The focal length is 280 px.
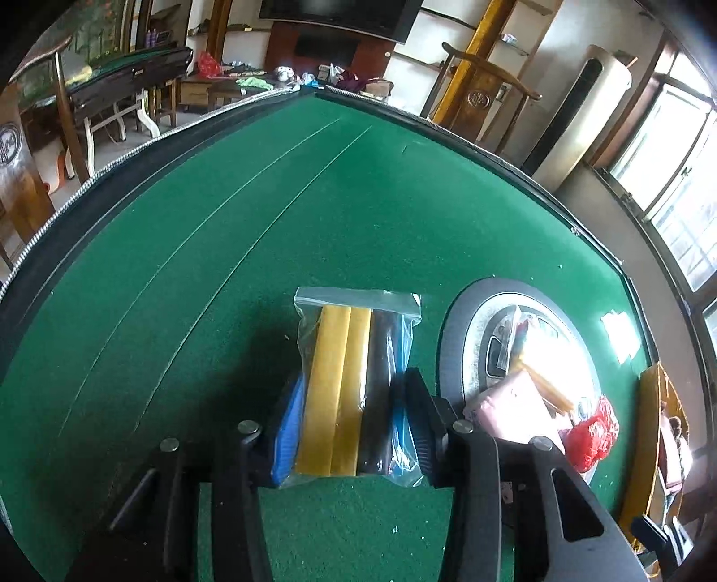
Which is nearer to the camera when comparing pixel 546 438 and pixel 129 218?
pixel 546 438

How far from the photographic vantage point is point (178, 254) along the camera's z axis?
159 mm

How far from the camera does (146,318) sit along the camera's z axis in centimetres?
13.0

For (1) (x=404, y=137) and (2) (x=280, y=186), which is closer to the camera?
(2) (x=280, y=186)

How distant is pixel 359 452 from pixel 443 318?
0.402 ft

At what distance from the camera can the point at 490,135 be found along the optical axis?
1.663 meters

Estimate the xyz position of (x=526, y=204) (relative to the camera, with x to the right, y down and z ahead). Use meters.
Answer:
(0.294, -0.171, 0.387)

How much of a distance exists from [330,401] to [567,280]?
361 mm

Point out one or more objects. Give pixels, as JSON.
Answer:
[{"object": "yellow tray", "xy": [650, 404]}]

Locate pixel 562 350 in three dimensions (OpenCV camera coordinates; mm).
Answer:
(202, 46, 213)

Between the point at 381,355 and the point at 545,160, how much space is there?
2.023m

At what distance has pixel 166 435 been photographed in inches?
4.06

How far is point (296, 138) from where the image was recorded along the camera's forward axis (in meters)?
0.281

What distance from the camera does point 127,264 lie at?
14.2 centimetres

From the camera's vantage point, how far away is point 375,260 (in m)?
0.203

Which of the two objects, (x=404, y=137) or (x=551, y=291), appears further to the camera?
(x=404, y=137)

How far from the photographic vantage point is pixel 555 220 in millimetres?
407

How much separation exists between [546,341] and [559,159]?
1.943 meters
